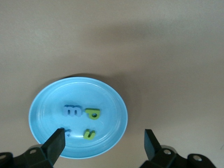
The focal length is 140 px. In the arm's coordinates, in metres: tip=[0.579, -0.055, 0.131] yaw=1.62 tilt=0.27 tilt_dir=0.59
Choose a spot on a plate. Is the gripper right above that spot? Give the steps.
Plate: pixel (42, 105)
Spot straight below the gripper: (99, 95)
Error right in the image: about -0.117 m
Error up in the image: about -0.010 m
Image right, in the arm's axes = (cos(yaw), sin(yaw)) = (cos(1.62), sin(1.62)) = (-0.049, 0.999)
Image up, in the arm's axes = (-sin(yaw), cos(yaw)) = (-0.999, -0.049)
Move = error right * image right + error up * image up = -0.117 * (-0.049, 0.999) + (-0.010) * (-0.999, -0.049) = (0.016, -0.116) m
Target = tip + move = (0.579, -0.055) + (0.016, -0.116) = (0.595, -0.171) m
Length of the move = sqrt(0.016^2 + (-0.116)^2) = 0.117 m
Lined up (within 0.02 m)? 0.117 >= 0.02, so no
